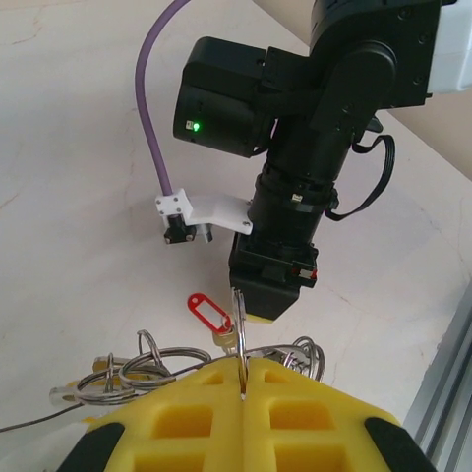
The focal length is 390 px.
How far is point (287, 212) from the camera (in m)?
0.28
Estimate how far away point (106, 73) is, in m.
0.52
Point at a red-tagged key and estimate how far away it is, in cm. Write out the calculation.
Position in the image: (195, 300)
Edge pixels: (190, 296), (229, 331)
Size in the image = sqrt((229 - 190)^2 + (331 - 296)^2) = 52 px
Real size ≈ 5.0 cm
Distance = focal length * real size / size in the image = 390 * 5.0 / 52 = 37.5 cm
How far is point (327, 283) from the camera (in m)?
0.45
